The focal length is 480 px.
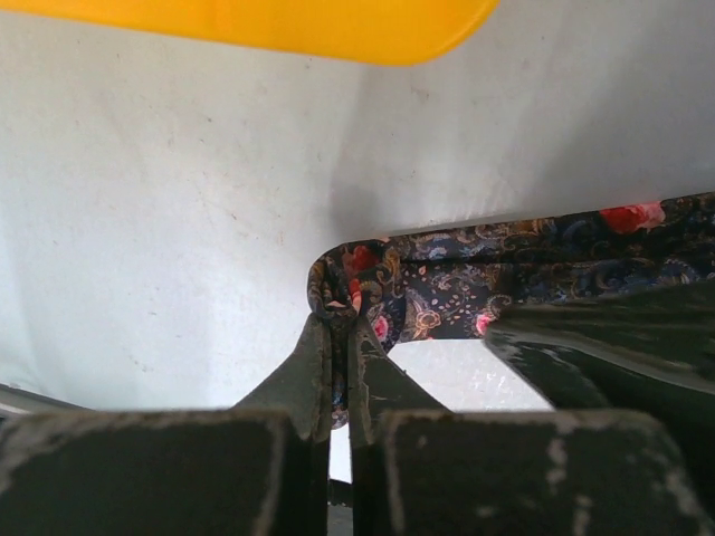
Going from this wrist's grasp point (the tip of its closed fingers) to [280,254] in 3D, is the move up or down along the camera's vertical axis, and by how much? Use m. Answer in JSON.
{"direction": "up", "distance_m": 0.023}

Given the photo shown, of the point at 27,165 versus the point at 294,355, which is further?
the point at 27,165

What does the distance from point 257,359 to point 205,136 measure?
0.103 m

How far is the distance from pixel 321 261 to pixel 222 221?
4.7 centimetres

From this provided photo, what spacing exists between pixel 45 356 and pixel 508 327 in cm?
23.3

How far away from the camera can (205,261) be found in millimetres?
196

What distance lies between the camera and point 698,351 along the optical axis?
0.311 feet

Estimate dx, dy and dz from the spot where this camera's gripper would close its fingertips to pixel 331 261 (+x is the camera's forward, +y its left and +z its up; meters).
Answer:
(0.014, 0.005, 0.020)

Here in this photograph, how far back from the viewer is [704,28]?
0.416 feet

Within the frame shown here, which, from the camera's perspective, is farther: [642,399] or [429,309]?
[429,309]

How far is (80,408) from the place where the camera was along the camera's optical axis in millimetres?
264

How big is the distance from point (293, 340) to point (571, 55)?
14.8 centimetres

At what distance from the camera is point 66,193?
0.189 metres

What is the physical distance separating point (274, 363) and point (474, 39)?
0.154m

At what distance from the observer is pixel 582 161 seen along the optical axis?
5.90 inches

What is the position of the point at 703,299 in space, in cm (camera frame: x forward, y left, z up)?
(10.7, -7.7, -0.7)

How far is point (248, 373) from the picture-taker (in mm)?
226

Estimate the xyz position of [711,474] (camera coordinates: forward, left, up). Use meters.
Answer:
(0.101, -0.075, -0.044)

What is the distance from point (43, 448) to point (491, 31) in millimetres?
143

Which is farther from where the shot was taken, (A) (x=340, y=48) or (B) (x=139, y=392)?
(B) (x=139, y=392)

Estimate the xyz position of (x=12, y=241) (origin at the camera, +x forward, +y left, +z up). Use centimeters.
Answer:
(20.8, 15.2, 1.2)

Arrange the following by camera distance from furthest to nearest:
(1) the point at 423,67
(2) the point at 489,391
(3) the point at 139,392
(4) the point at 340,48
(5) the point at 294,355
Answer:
(3) the point at 139,392, (2) the point at 489,391, (1) the point at 423,67, (5) the point at 294,355, (4) the point at 340,48

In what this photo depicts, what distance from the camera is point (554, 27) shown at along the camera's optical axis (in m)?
0.132

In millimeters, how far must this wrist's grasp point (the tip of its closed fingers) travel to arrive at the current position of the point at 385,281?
23

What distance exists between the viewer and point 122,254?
0.201m

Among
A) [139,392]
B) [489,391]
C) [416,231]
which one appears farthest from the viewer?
[139,392]

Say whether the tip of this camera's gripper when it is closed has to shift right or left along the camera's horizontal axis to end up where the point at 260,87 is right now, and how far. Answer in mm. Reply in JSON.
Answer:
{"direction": "left", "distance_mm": 27}
